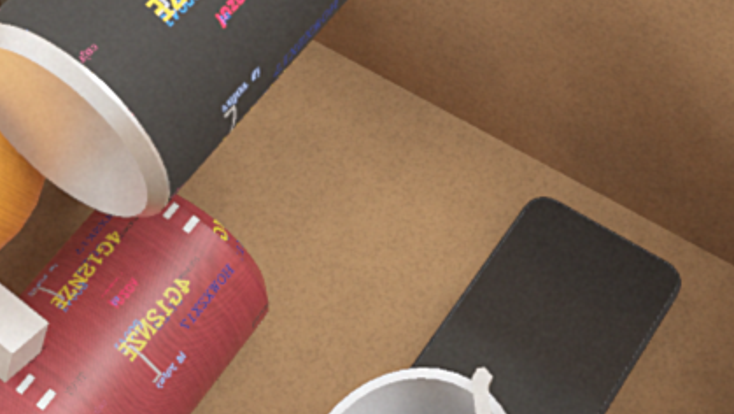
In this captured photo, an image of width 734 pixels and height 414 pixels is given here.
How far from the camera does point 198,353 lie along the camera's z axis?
487 mm

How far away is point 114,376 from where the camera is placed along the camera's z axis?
467 millimetres

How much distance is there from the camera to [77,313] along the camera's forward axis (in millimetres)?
471

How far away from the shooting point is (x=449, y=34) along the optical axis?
0.555 metres

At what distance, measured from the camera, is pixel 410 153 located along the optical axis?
0.592 metres

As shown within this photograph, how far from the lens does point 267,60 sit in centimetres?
39.9

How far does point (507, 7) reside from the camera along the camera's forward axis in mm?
518
